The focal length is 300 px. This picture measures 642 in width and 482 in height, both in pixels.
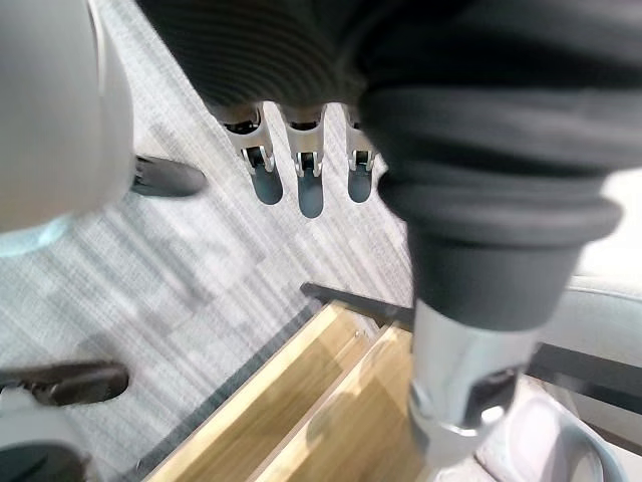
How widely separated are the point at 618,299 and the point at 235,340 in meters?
0.649

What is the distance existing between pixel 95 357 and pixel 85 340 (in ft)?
0.103

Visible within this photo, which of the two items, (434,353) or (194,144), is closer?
(434,353)

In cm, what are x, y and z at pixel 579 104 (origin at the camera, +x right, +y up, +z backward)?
(3.2, 1.9, -3.9)

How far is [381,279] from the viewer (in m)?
0.746

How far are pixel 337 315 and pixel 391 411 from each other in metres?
0.208

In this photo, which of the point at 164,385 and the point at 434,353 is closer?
the point at 434,353

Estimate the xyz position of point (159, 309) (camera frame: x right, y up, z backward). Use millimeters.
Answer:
(-294, -104, -514)

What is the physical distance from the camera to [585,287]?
510mm

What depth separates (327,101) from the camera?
7.8 cm

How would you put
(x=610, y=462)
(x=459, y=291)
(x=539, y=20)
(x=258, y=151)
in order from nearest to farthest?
1. (x=539, y=20)
2. (x=459, y=291)
3. (x=258, y=151)
4. (x=610, y=462)

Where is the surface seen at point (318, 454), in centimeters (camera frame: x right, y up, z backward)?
(-1.5, -22.8, -33.4)

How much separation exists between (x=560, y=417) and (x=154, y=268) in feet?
1.829

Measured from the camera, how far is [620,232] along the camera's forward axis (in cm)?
53.5

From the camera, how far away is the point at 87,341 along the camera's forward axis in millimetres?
466

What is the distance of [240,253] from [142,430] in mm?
337

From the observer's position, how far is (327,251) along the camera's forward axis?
674 mm

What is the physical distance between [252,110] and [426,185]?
3.38 inches

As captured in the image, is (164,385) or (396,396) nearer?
(396,396)

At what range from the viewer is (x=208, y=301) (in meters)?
0.553

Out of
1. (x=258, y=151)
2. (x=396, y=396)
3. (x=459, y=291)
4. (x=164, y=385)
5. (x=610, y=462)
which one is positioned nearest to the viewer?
(x=459, y=291)

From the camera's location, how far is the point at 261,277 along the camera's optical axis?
603mm

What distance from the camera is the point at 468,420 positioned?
0.065 metres
